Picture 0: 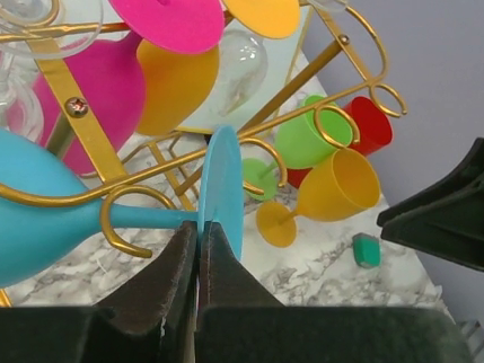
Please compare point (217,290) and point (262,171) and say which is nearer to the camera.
Point (217,290).
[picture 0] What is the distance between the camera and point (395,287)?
30.1 in.
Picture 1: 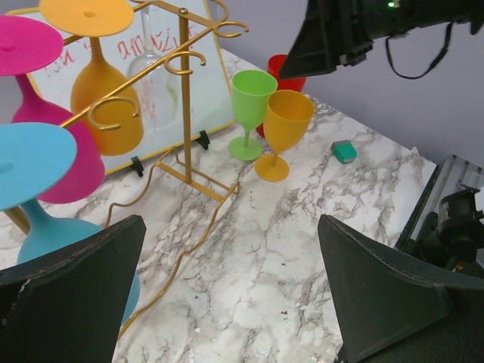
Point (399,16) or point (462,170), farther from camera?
Point (462,170).
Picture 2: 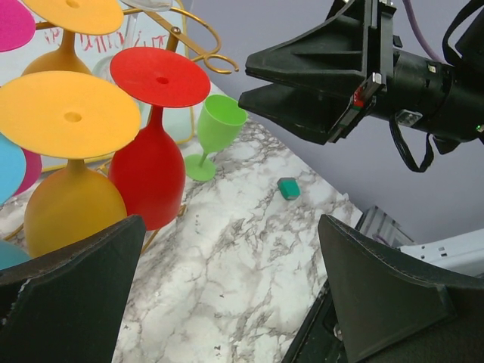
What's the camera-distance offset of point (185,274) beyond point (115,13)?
9.7 in.
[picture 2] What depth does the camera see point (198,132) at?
22.1 in.
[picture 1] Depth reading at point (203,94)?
24.5 in.
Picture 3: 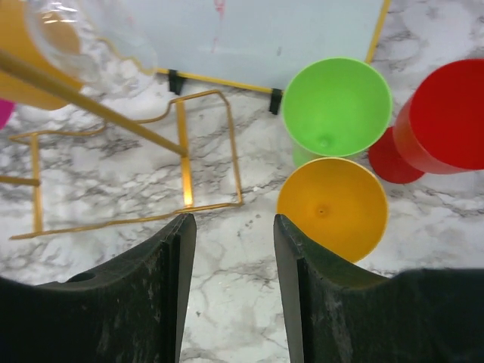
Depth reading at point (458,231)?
13.8 in.
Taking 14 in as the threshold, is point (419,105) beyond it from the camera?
No.
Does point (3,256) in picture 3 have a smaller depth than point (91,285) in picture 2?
No.
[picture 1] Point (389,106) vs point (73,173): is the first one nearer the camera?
No.
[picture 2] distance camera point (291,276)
22.7 in.
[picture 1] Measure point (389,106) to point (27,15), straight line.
30.0 in.
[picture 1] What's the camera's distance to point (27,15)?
17.7 in.
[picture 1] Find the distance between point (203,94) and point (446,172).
23.2 in.
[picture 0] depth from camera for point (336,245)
28.9 in.
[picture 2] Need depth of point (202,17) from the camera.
33.2 in.
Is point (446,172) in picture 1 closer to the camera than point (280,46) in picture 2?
No.
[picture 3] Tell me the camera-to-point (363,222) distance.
9.4 in.
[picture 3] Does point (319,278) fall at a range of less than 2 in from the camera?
No.
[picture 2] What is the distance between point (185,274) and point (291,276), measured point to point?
8.2 in.
